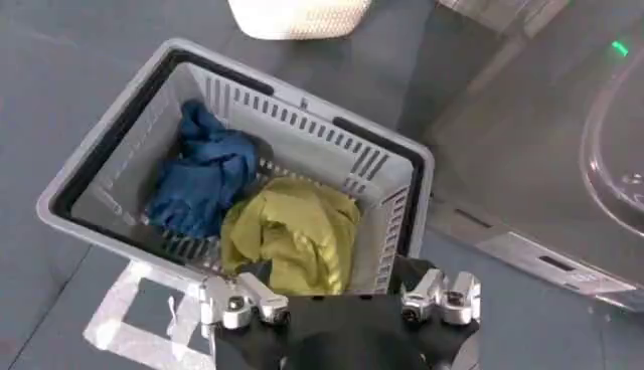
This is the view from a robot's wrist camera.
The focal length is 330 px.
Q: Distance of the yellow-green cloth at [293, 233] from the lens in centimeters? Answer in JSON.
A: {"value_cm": 53.6}
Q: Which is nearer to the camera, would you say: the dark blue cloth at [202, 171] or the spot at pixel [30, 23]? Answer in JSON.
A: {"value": "dark blue cloth at [202, 171]"}
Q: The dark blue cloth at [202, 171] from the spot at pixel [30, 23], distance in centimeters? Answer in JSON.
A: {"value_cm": 57.5}
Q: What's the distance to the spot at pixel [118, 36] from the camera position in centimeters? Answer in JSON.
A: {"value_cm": 74.9}
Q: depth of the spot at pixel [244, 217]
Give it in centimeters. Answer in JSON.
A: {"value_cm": 54.6}
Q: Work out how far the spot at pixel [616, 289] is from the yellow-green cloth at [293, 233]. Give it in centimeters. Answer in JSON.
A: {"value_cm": 69.8}
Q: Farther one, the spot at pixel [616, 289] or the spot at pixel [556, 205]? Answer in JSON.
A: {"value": "spot at pixel [616, 289]"}
